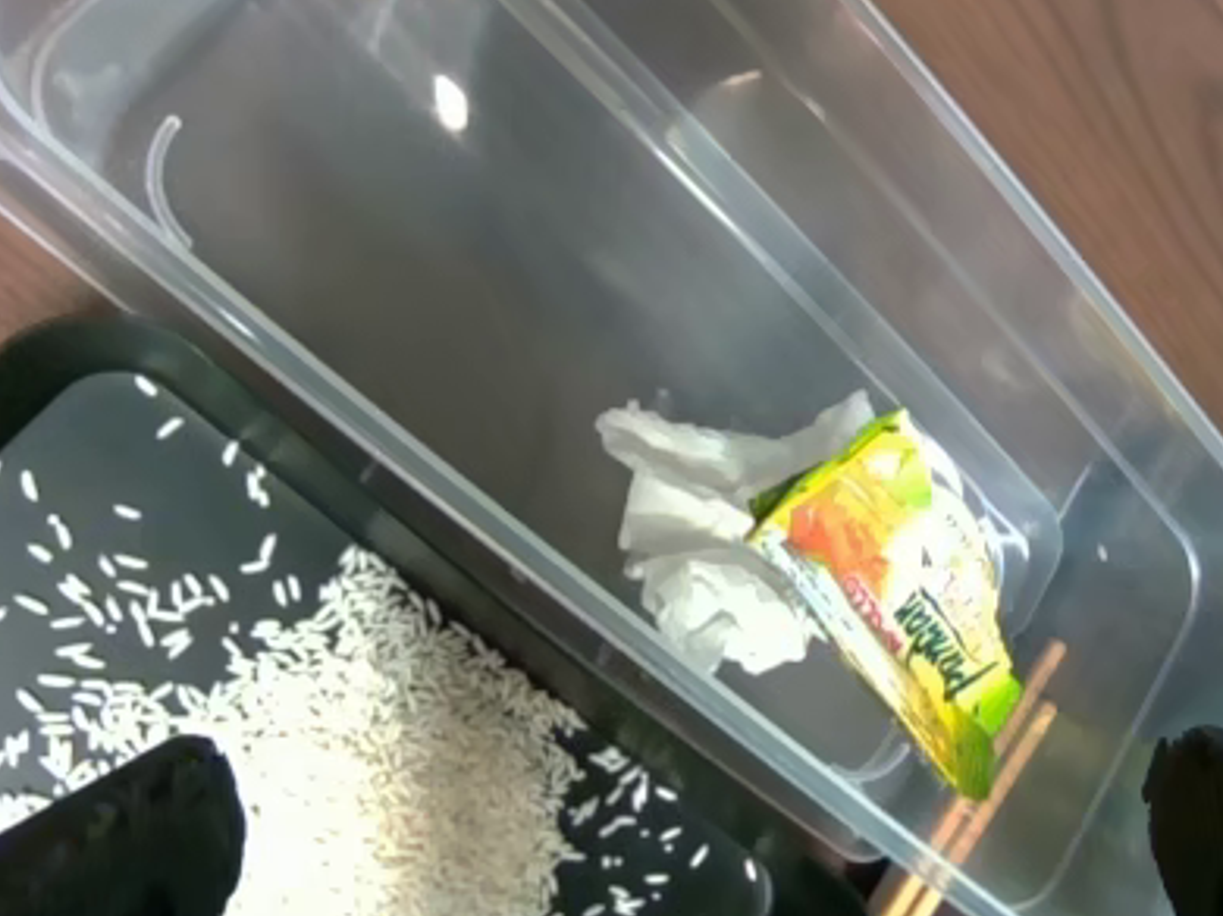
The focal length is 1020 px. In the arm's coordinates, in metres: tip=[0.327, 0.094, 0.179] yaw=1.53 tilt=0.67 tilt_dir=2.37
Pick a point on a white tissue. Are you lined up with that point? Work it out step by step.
White tissue: pixel (725, 616)
Going straight down, the gripper lands at: (343, 572)
Error right in the picture ≈ 0.090 m
Error up in the picture ≈ -0.011 m
Picture right, in the arm's axes = (cos(yaw), sin(yaw)) = (cos(1.53), sin(1.53)) = (0.041, 0.999)
Picture up, in the arm's axes = (-sin(yaw), cos(yaw)) = (-0.999, 0.041)
Move = error right × picture right + error up × picture up = 0.090 × (0.041, 0.999) + (-0.011) × (-0.999, 0.041) = (0.015, 0.089) m
Goal = tip + move = (0.327, 0.094) + (0.015, 0.089) = (0.342, 0.183) m
Distance to move = √(0.015² + 0.089²) = 0.090 m
Lined up (within 0.02 m)? 0.090 ≥ 0.02, so no
